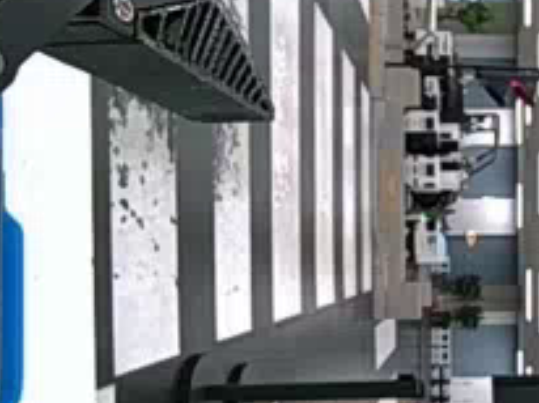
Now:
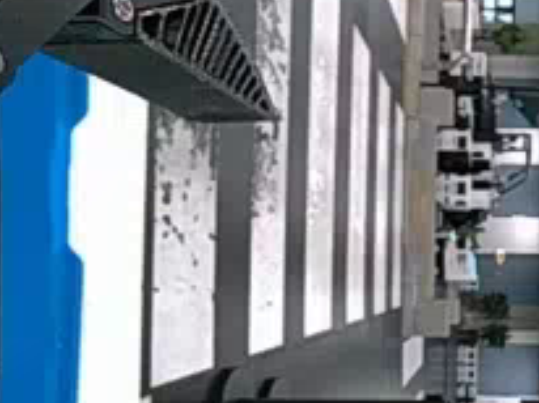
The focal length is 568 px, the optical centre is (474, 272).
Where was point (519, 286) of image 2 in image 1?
[490, 267]
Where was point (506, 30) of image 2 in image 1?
[471, 8]
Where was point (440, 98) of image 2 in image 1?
[406, 78]
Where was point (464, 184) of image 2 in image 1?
[432, 165]
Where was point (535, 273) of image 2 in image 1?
[506, 253]
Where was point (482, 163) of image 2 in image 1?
[450, 144]
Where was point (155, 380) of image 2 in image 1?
[118, 369]
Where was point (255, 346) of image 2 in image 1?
[222, 332]
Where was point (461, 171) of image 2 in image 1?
[429, 152]
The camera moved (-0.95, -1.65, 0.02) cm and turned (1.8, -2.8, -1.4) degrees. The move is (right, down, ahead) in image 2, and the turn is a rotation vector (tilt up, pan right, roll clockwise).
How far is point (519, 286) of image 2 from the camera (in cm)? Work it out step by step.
Match in image 1: (490, 267)
Lens distortion: small
With the camera's turn undone = (490, 267) rotated by (-1.8, 2.8, 1.4) degrees = (518, 286)
Shift in x = 518 - 519 = -1 px, too small to triangulate
Estimated depth ~ 1418.9 cm
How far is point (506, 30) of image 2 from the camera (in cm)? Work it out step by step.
Match in image 1: (471, 8)
Lens distortion: small
With the camera's turn undone = (471, 8) rotated by (-1.8, 2.8, 1.4) degrees = (505, 29)
Shift in x = 505 - 506 = -1 px, too small to triangulate
Estimated depth ~ 1339.8 cm
